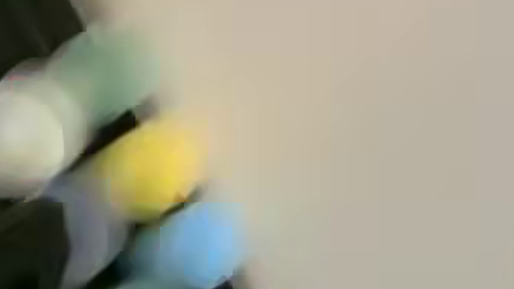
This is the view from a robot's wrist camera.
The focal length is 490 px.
[INFO] lateral move to align with the blurred cups at (23,131): 19.4 centimeters to the left
[INFO] the blurred cups at (23,131) depth estimate: 35.6 centimeters
